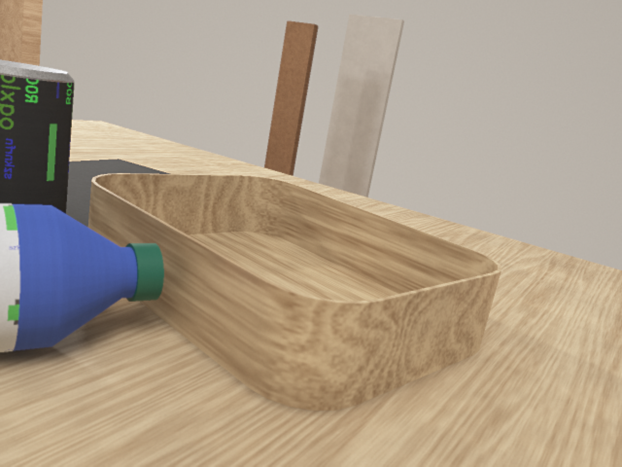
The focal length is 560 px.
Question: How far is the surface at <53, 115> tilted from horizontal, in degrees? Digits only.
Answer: 90

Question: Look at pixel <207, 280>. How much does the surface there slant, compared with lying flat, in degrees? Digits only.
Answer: 90

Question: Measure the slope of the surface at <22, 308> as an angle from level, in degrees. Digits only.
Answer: 87

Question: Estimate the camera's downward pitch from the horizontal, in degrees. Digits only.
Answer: 15

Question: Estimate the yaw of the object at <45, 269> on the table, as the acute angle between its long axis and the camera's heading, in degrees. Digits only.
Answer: 55

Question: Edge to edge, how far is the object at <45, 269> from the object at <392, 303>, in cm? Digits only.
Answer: 1.0

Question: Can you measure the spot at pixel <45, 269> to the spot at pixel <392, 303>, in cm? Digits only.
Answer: 15.3

